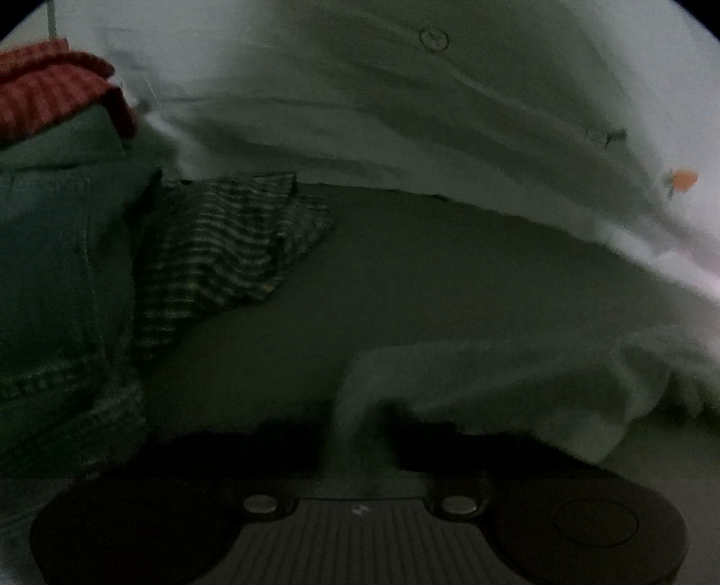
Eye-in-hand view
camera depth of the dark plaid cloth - 8.6 in
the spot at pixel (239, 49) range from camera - 10.1 in
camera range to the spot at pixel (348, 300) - 9.4 in
